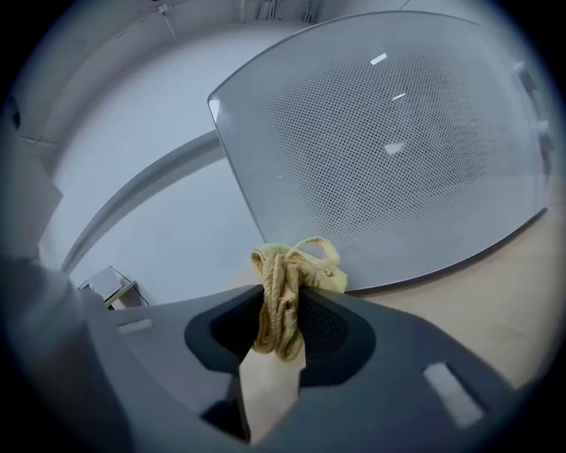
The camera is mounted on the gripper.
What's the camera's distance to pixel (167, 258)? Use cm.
96.1 cm.
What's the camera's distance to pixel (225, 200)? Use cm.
99.6 cm.
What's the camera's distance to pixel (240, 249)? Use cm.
107.0 cm.
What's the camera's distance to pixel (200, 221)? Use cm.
98.0 cm.
